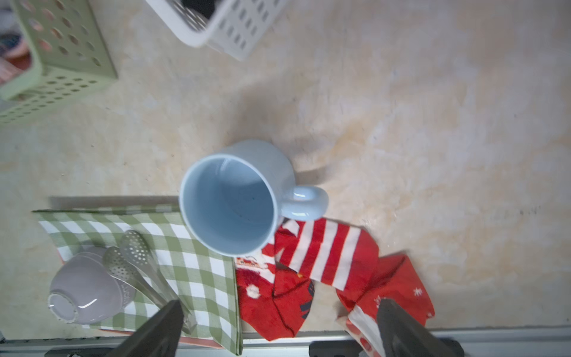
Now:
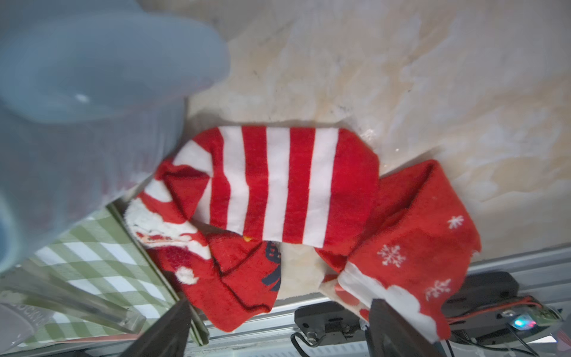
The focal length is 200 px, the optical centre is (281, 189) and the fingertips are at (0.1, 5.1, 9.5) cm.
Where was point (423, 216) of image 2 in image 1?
[399, 284]
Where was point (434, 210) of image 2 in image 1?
[406, 282]
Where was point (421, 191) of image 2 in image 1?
[399, 270]
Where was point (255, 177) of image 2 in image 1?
[314, 242]
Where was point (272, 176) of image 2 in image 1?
[323, 244]
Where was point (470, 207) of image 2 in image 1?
[426, 286]
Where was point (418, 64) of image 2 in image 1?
[398, 212]
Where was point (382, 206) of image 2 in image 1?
[378, 273]
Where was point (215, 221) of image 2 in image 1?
[283, 260]
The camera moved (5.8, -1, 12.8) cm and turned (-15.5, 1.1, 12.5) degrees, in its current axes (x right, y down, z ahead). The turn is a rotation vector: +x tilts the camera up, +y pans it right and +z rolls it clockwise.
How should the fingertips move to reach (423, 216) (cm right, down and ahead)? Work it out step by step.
In image 1: (399, 284)
Lens distortion: small
Corrected for the turn = (399, 284) rotated by (15.5, -1.1, -12.5) degrees = (397, 199)
Disparity in x = 397 - 423 = -26 px
Pixels from centre = 397 - 281 = 116 px
Depth = (focal length * move right - pixels from centre * move ahead) / disparity = (200 * 5.8 - 116 * 12.8) / (-26) = (1160 - 1484.8) / (-26) = -324.8 / (-26) = 12.5 cm
Right of the camera ≈ 8.8 cm
Down from the camera ≈ 1.5 cm
Offset = (right, down, depth) - fingertips = (8.8, 1.5, 12.5) - (0.1, 5.1, 9.5) = (8.7, -3.6, 3.0) cm
Between the fingers? no
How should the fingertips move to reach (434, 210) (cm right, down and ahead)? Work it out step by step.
In image 1: (406, 282)
Lens distortion: small
Corrected for the turn = (406, 282) rotated by (15.5, -1.1, -12.5) degrees = (403, 196)
Disparity in x = 403 - 434 = -31 px
Pixels from centre = 403 - 281 = 122 px
Depth = (focal length * move right - pixels from centre * move ahead) / disparity = (200 * 5.8 - 122 * 12.8) / (-31) = (1160 - 1561.6) / (-31) = -401.6 / (-31) = 13.0 cm
Right of the camera ≈ 10.0 cm
Down from the camera ≈ 1.2 cm
Offset = (right, down, depth) - fingertips = (10.0, 1.2, 13.0) - (0.1, 5.1, 9.5) = (9.9, -3.9, 3.5) cm
Between the fingers? no
